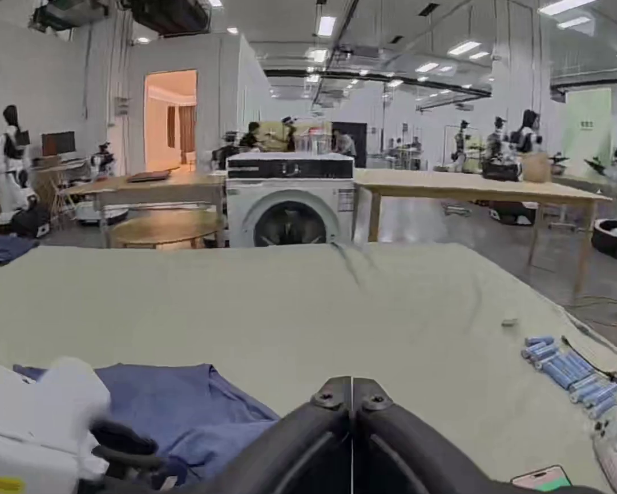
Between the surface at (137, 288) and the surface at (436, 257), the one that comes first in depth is the surface at (137, 288).
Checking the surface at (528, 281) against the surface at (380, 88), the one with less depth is the surface at (528, 281).
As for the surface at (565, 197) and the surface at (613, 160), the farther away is the surface at (613, 160).
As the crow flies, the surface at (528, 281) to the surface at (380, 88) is 6.50m.
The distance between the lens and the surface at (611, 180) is 2.47m.
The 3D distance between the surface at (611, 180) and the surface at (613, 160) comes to 0.25m.
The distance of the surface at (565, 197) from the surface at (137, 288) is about 2.05m.
